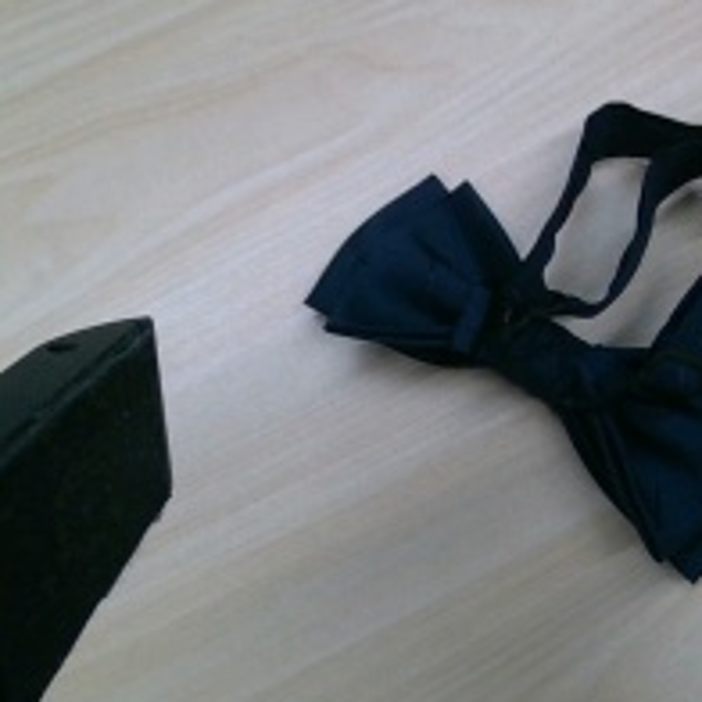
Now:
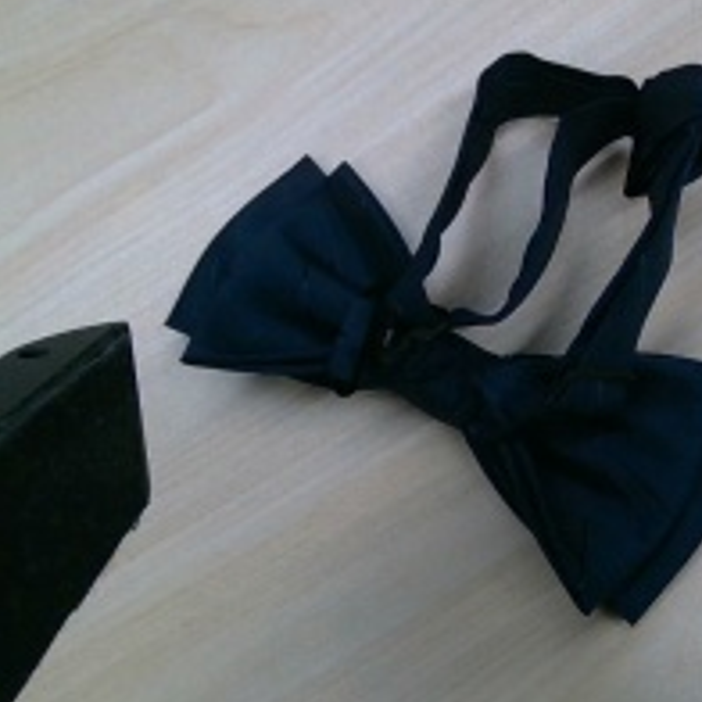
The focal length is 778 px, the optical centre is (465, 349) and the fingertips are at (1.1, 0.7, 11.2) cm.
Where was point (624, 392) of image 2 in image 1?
[700, 378]
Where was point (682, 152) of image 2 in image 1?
out of view
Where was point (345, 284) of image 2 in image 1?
[463, 278]
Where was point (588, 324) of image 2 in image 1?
[670, 323]
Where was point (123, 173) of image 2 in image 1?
[273, 179]
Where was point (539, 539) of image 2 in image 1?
[616, 501]
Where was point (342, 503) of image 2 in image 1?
[445, 464]
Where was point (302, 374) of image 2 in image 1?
[427, 348]
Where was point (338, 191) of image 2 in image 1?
[459, 204]
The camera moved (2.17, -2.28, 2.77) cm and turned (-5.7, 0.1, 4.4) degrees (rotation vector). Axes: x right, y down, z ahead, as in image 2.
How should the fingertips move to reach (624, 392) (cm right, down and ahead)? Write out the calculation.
Match in image 1: (700, 378)
Lens distortion: small
Without the rotation = (700, 378) rotated by (5.7, -0.1, -4.4) degrees = (698, 282)
Disparity in y = 282 - 392 = -110 px
Pixels from centre = 282 - 349 = -67 px
Depth = (focal length * move down - pixels from centre * move ahead) / disparity = (778 * (-2.28) - (-67) * 2.77) / (-110) = (-1773.84 - (-185.59)) / (-110) = -1588.25 / (-110) = 14.4 cm
Right of the camera = (x - centre x) * depth / focal length = (624 - 465) * 14.4 / 778 = 2.9 cm
Down from the camera = (y - centre y) * depth / focal length = (392 - 349) * 14.4 / 778 = 0.8 cm
From the fingertips = (right, down, depth) - fingertips = (2.9, 0.8, 14.4) - (1.1, 0.7, 11.2) = (1.8, 0.1, 3.2) cm
Between the fingers? no
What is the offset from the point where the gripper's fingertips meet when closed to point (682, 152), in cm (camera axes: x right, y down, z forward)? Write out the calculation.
Match in image 1: out of view, so can't triangulate
Estimated depth ~ 13.9 cm
Right of the camera = (x - centre x) * depth / focal length = (682 - 465) * 13.9 / 778 = 3.9 cm
Down from the camera = (y - centre y) * depth / focal length = (152 - 349) * 13.9 / 778 = -3.5 cm
From the fingertips = (right, down, depth) - fingertips = (3.9, -3.5, 13.9) - (1.1, 0.7, 11.2) = (2.8, -4.2, 2.7) cm
Between the fingers? no
